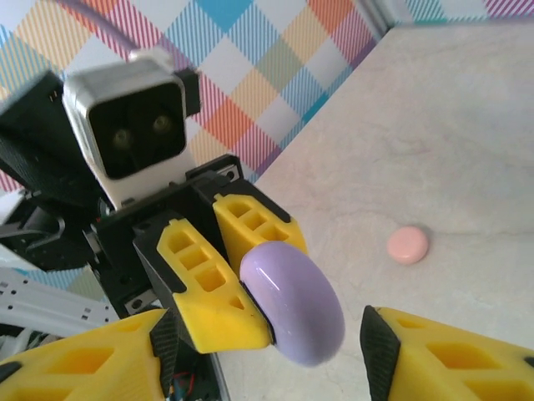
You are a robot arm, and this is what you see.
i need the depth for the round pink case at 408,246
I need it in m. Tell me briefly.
From the viewpoint of this photo, the round pink case at 408,246 is 0.400 m away.
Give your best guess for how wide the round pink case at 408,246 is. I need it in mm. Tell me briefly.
The estimated width of the round pink case at 408,246 is 49 mm.
